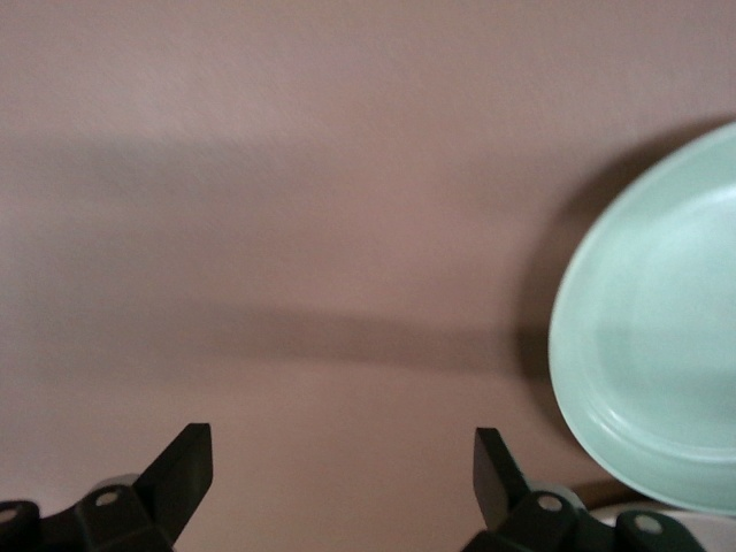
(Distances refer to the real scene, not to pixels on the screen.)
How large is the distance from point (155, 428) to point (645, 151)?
320mm

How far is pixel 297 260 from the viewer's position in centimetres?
24.1

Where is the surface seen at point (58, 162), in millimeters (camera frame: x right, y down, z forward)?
(-172, -65, 242)

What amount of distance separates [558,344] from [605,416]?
51 millimetres

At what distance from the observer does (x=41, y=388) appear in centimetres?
29.1

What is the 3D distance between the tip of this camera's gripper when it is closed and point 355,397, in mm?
98

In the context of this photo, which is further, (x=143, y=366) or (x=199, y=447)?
(x=143, y=366)

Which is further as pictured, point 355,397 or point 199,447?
point 355,397

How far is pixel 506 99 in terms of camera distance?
205mm

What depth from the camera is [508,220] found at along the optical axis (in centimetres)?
22.1

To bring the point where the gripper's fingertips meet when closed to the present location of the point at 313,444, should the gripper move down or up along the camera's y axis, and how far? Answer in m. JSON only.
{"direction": "down", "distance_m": 0.039}

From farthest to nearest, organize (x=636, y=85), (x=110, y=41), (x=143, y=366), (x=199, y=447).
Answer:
(x=143, y=366), (x=110, y=41), (x=636, y=85), (x=199, y=447)

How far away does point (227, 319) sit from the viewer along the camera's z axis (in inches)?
10.14

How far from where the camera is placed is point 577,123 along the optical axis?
0.668 ft

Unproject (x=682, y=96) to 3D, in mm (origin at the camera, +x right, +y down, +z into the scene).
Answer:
(137, -82, 195)

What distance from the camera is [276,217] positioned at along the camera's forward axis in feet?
0.774

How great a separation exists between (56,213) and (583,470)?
0.337m

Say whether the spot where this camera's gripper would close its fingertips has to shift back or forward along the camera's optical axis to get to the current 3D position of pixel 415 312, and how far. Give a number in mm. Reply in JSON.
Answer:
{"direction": "forward", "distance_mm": 77}

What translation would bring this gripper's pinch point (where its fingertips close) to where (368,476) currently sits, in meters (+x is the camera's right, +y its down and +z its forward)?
(0.008, 0.060, 0.113)

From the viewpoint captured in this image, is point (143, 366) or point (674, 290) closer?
point (674, 290)

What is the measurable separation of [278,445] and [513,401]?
0.477ft

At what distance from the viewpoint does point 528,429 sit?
0.253 m

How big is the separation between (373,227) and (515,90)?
0.093 meters

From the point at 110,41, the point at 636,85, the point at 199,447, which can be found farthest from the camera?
the point at 110,41

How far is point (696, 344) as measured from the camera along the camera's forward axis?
0.715 feet

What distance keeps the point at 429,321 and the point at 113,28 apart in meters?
0.218

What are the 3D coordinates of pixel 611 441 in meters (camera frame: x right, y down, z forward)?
(0.122, 0.082, 0.226)
